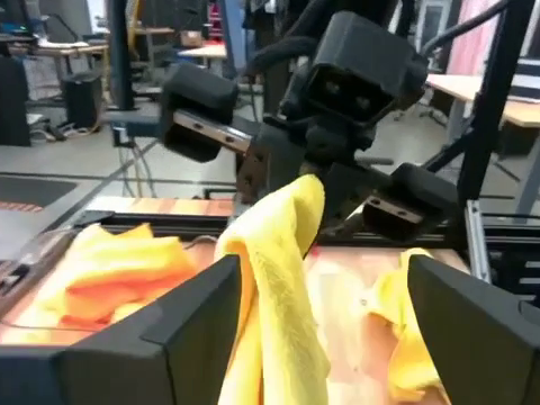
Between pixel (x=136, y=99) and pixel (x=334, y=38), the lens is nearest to pixel (x=334, y=38).
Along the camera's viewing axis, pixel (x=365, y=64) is 7 inches out.
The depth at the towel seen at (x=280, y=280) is 5 inches.
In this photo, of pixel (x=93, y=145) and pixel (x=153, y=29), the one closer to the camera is pixel (x=93, y=145).
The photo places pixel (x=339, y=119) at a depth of 8 inches.
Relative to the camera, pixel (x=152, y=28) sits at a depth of 185 inches.
